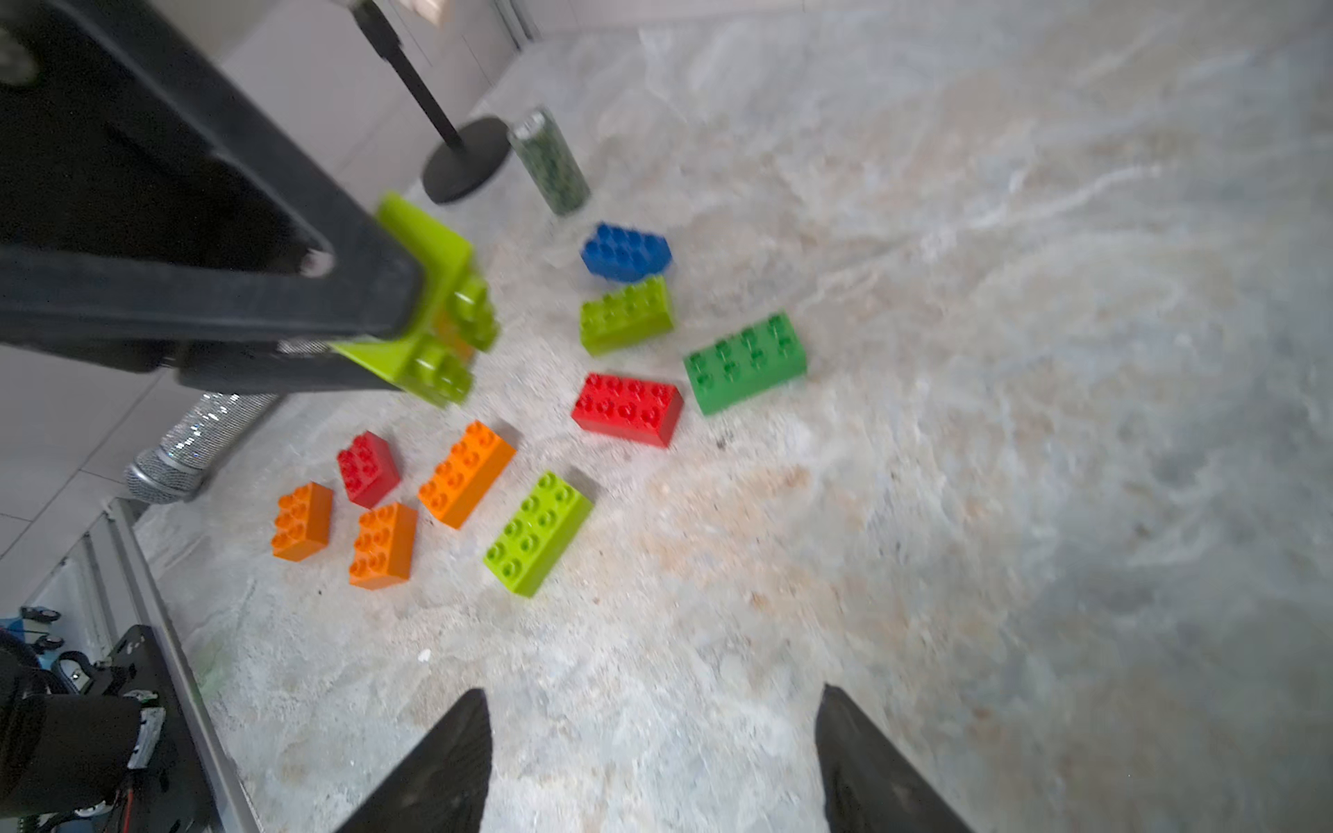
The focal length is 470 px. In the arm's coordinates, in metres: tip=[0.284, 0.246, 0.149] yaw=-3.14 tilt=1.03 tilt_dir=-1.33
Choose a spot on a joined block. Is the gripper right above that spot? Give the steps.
Joined block: at (530, 545)
Where the gripper would land: (765, 717)
Error right in the image: about -0.123 m
Error up in the image: about 0.080 m
Image right, in the arm's axes = (cos(yaw), sin(yaw)) = (cos(-3.14), sin(-3.14)) = (-1.000, -0.002)
Image up, in the arm's axes = (-sin(yaw), cos(yaw)) = (0.002, -1.000)
Move = error right * image right + error up * image up = -0.123 * (-1.000, -0.002) + 0.080 * (0.002, -1.000) = (0.123, -0.080) m
New position = tip + move = (0.284, 0.246) + (0.123, -0.080) = (0.407, 0.166) m
Length of the move = sqrt(0.123^2 + (-0.080)^2) = 0.147 m
Lined up (within 0.02 m)? 0.147 >= 0.02, so no
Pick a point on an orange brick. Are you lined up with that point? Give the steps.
Orange brick: at (451, 493)
Where the gripper would land: (765, 717)
Error right in the image: about -0.193 m
Error up in the image: about 0.122 m
Image right, in the arm's axes = (cos(yaw), sin(yaw)) = (cos(-3.14), sin(-3.14)) = (-1.000, -0.002)
Image up, in the arm's axes = (-sin(yaw), cos(yaw)) = (0.002, -1.000)
Move = error right * image right + error up * image up = -0.193 * (-1.000, -0.002) + 0.122 * (0.002, -1.000) = (0.193, -0.122) m
New position = tip + move = (0.284, 0.246) + (0.193, -0.122) = (0.477, 0.124) m
Length of the move = sqrt(0.193^2 + (-0.122)^2) = 0.228 m
Lined up (within 0.02 m)? 0.228 >= 0.02, so no
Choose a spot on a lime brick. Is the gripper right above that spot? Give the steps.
Lime brick: at (622, 319)
Where the gripper would land: (765, 717)
Error right in the image: about -0.071 m
Error up in the image: about 0.227 m
Image right, in the arm's axes = (cos(yaw), sin(yaw)) = (cos(-3.14), sin(-3.14)) = (-1.000, -0.002)
Image up, in the arm's axes = (-sin(yaw), cos(yaw)) = (0.002, -1.000)
Move = error right * image right + error up * image up = -0.071 * (-1.000, -0.002) + 0.227 * (0.002, -1.000) = (0.071, -0.227) m
New position = tip + move = (0.284, 0.246) + (0.071, -0.227) = (0.355, 0.019) m
Length of the move = sqrt(0.071^2 + (-0.227)^2) = 0.238 m
Lined up (within 0.02 m)? 0.238 >= 0.02, so no
